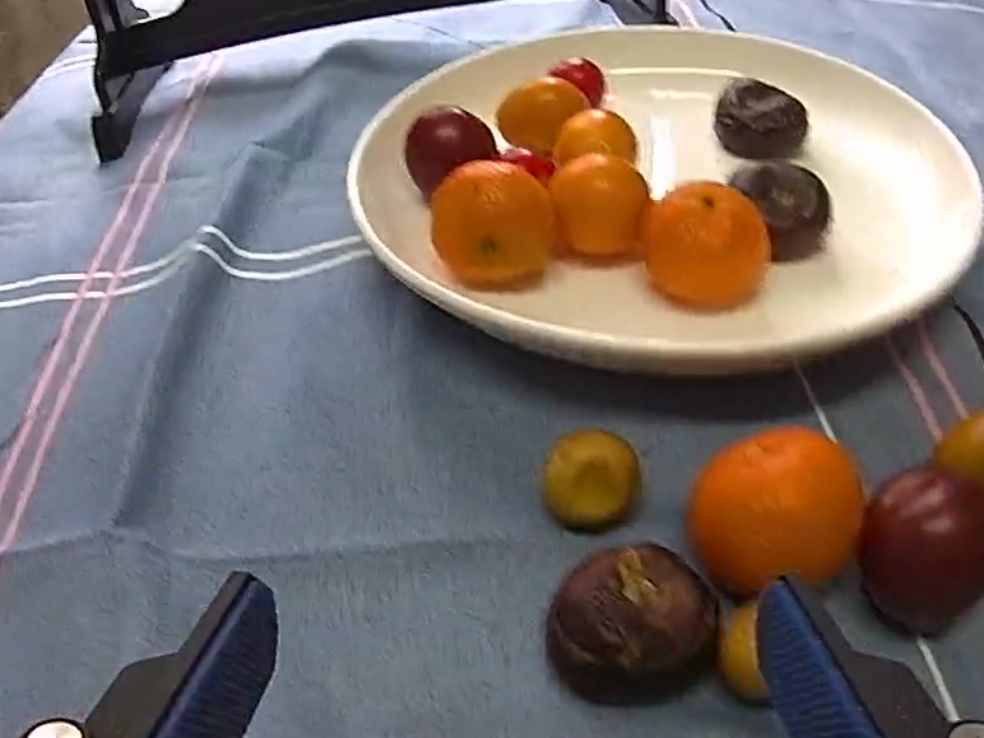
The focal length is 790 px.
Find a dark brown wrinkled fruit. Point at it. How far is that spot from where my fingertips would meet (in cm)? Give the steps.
Where the fingertips would meet: at (512, 589), depth ~ 13.1 cm
Dark brown wrinkled fruit: at (635, 615), depth ~ 17.2 cm
Forward = object depth - fingertip depth = 17.2 - 13.1 = 4.1 cm
Right of the fingertips ~ 2.8 cm
Down from the fingertips ~ 1.8 cm
Total distance = sqrt(forward**2 + right**2 + down**2) = sqrt(4.1**2 + 2.8**2 + 1.8**2) = 5.3 cm
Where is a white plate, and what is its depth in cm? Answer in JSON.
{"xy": [896, 171], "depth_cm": 30.7}
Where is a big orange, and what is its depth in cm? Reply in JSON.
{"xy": [776, 505], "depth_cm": 17.5}
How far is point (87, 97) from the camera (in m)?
0.460
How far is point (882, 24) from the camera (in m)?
0.475
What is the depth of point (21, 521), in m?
0.221
